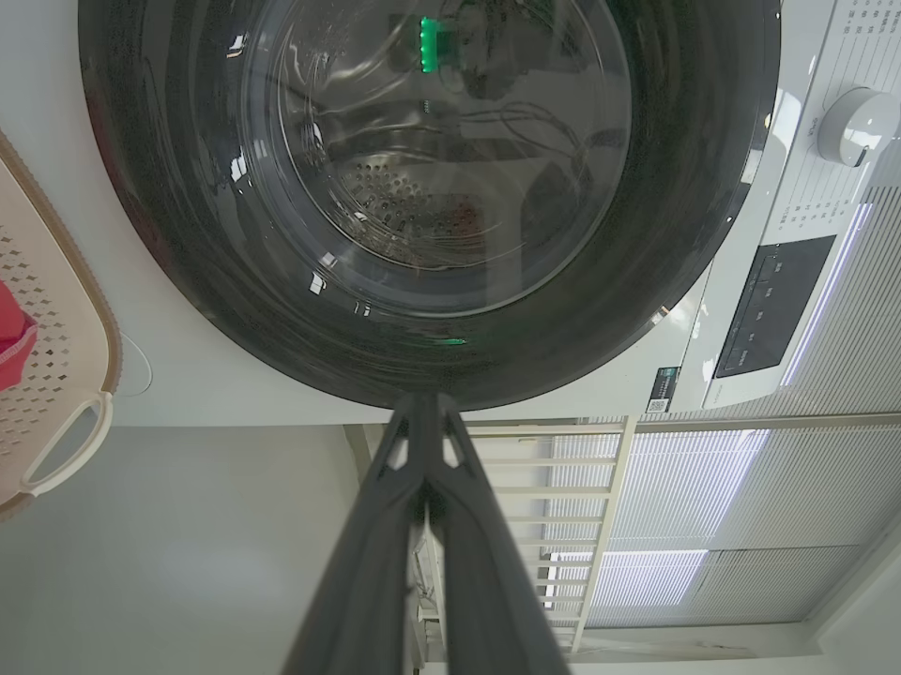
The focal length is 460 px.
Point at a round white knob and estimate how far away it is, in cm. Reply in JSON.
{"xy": [858, 127], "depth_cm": 34.2}
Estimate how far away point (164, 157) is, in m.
0.35
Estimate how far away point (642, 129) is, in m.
0.33
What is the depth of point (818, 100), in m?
0.34
